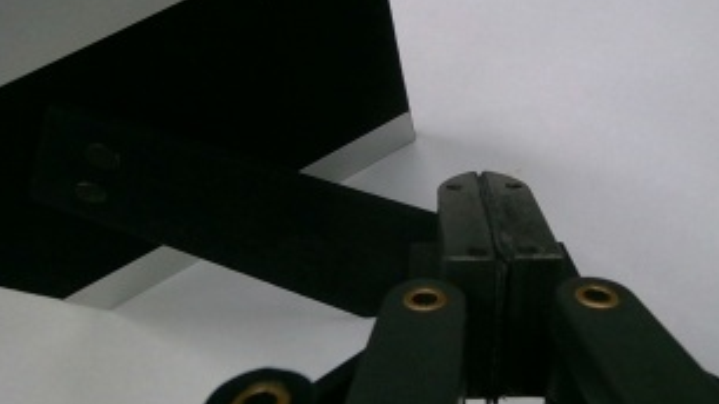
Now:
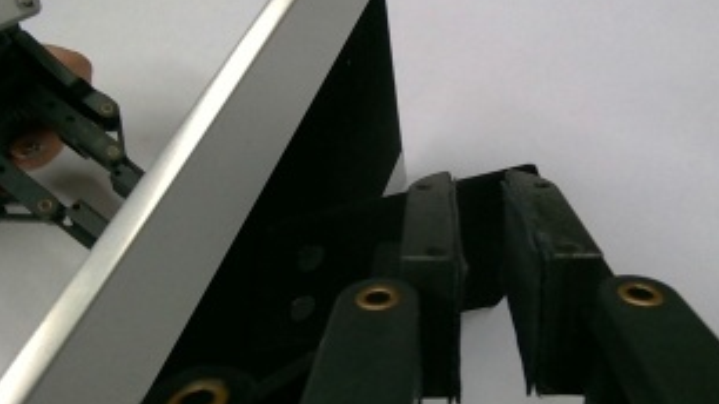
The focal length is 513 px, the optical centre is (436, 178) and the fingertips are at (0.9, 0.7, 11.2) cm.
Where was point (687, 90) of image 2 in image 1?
out of view
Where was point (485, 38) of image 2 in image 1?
[494, 6]
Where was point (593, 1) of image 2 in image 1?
out of view
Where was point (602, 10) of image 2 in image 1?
out of view
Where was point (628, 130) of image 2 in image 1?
[651, 118]
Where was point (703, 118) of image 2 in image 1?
out of view
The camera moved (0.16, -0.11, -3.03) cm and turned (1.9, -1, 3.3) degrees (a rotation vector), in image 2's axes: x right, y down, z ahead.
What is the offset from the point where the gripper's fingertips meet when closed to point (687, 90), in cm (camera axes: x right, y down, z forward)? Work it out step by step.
Same point in image 1: out of view, so can't triangulate
Estimated depth: about 27.2 cm
Right of the camera = (x - centre x) * depth / focal length = (687 - 436) * 27.2 / 513 = 13.3 cm
Down from the camera = (y - centre y) * depth / focal length = (90 - 178) * 27.2 / 513 = -4.7 cm
Offset = (right, down, depth) - fingertips = (13.3, -4.7, 27.2) - (0.9, 0.7, 11.2) = (12.4, -5.4, 16.0) cm
Is that point where the fingertips would close? no
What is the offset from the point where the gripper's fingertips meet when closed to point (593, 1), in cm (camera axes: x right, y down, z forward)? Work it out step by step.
Same point in image 1: out of view, so can't triangulate
Estimated depth: about 32.4 cm
Right of the camera = (x - centre x) * depth / focal length = (593 - 436) * 32.4 / 513 = 9.9 cm
Down from the camera = (y - centre y) * depth / focal length = (1 - 178) * 32.4 / 513 = -11.2 cm
Offset = (right, down, depth) - fingertips = (9.9, -11.2, 32.4) - (0.9, 0.7, 11.2) = (9.0, -11.9, 21.2) cm
Is that point where the fingertips would close? no
